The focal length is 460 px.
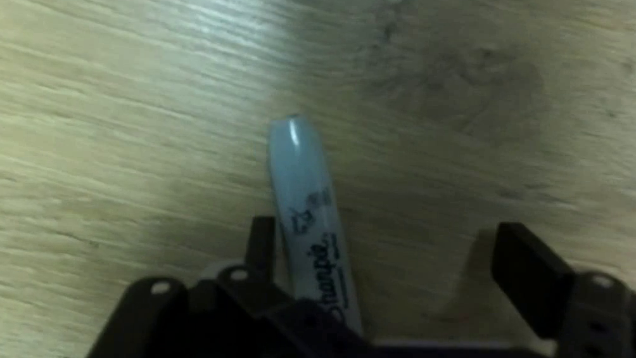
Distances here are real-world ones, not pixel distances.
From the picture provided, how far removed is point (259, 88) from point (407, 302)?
0.10 m

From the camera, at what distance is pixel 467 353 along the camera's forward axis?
0.310ft

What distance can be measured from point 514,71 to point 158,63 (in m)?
0.12

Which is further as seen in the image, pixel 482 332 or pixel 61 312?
pixel 482 332

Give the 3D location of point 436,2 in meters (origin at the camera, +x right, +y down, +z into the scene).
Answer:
(0.041, -0.061, 0.167)

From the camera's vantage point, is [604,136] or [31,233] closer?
[31,233]

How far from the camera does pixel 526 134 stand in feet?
0.58

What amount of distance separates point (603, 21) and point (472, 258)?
97 mm

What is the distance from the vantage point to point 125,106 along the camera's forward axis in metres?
0.16

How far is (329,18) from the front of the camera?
0.16m

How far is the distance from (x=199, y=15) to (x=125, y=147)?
0.05 m

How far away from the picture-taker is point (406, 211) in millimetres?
173

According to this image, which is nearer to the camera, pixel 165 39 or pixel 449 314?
pixel 165 39

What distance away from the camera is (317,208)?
15.5 centimetres

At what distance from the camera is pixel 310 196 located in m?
0.15

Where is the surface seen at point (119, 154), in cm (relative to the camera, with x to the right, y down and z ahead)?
(-6.9, -0.8, 15.7)

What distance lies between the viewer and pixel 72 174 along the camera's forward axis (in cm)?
15.6

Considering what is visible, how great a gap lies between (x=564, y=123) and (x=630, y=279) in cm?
6.8

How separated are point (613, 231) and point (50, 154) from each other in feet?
0.68

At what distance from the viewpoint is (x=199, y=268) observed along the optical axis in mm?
165

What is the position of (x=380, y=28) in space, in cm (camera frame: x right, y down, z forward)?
(2.1, -5.2, 16.5)
